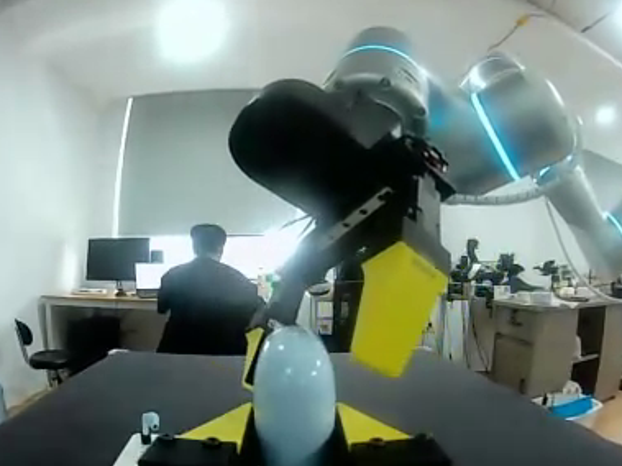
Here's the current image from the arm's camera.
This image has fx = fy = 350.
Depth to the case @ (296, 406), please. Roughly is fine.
It's roughly 10 cm from the lens.
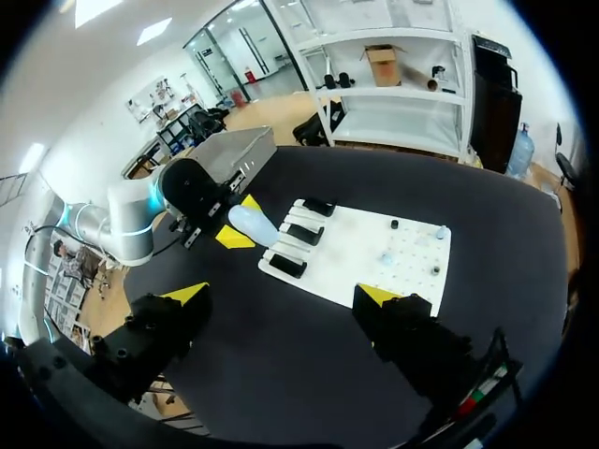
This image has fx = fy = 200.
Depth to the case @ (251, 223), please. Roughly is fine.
It's roughly 19 cm from the lens.
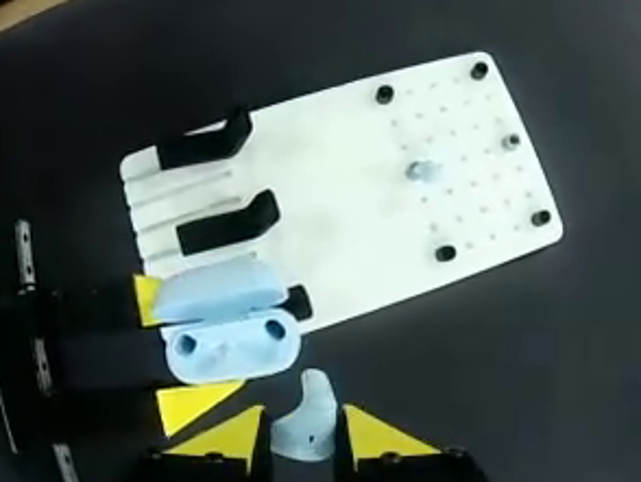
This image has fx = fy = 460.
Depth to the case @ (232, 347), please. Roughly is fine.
It's roughly 16 cm from the lens.
